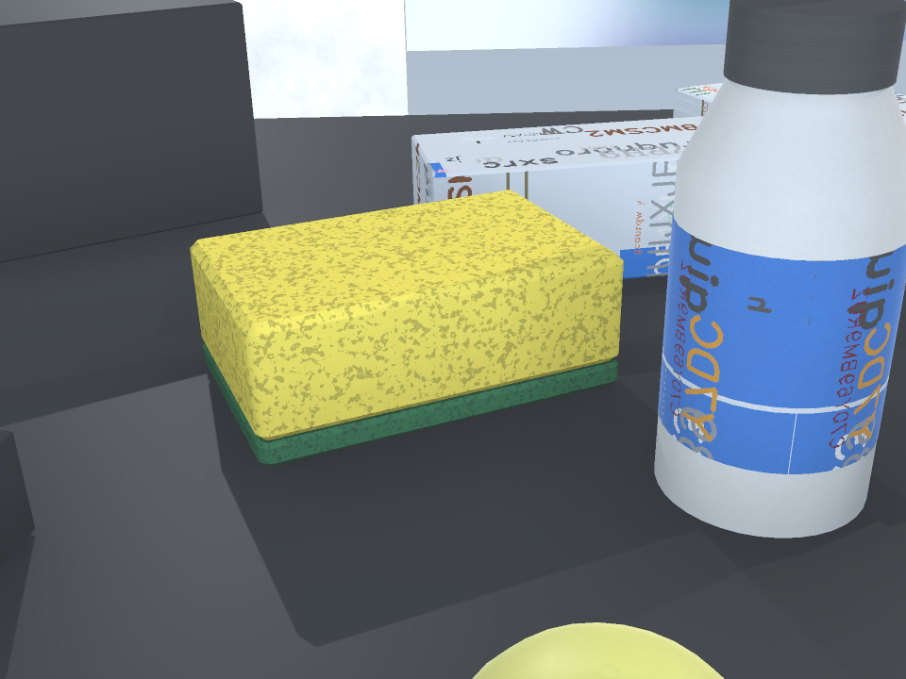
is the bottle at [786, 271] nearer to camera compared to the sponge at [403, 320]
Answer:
yes
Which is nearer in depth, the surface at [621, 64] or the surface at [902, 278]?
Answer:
the surface at [902, 278]
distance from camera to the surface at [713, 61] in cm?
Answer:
433.6 cm
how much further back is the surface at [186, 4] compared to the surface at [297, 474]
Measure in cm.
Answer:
12.6 cm
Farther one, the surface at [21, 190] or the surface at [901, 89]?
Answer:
the surface at [901, 89]
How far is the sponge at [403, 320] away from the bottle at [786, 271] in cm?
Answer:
8.6 cm
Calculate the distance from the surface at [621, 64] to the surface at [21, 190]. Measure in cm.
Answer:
419.5 cm
